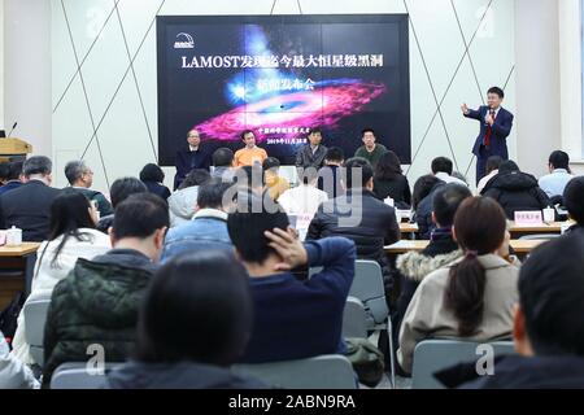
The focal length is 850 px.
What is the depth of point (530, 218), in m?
6.062
